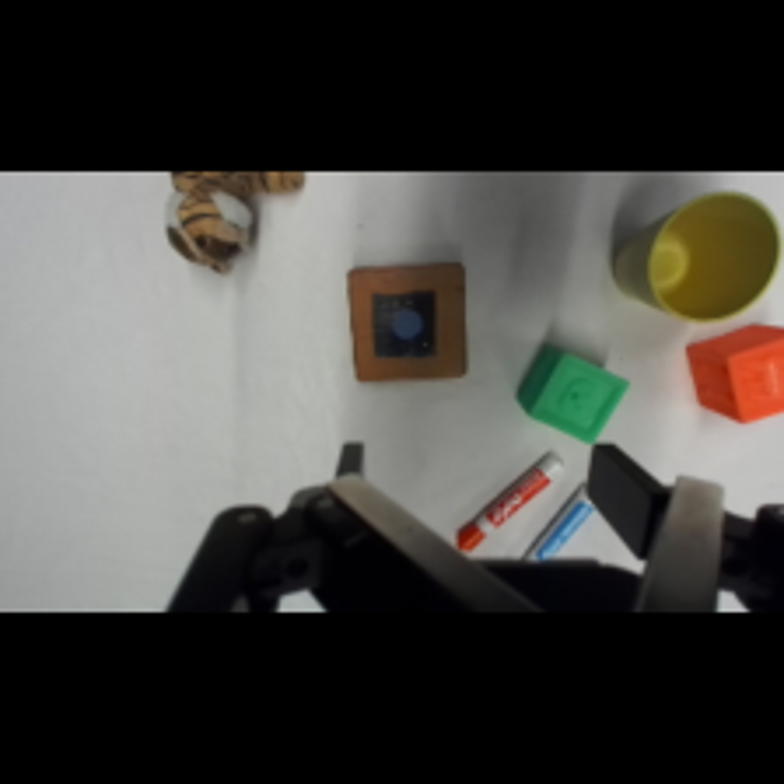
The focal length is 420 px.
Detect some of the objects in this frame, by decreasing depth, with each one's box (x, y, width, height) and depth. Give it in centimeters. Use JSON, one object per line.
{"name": "blue marker", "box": [525, 486, 70, 78], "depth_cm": 38.3}
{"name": "red marker", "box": [458, 452, 106, 101], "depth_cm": 37.7}
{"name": "brown square coaster", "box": [350, 262, 116, 120], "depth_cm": 32.6}
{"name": "green cube block", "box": [518, 346, 112, 98], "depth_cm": 32.0}
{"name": "yellow cup", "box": [612, 192, 168, 130], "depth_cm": 31.3}
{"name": "orange cube block", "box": [686, 326, 98, 98], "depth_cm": 30.9}
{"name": "tiger plush toy", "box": [168, 172, 136, 101], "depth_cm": 30.4}

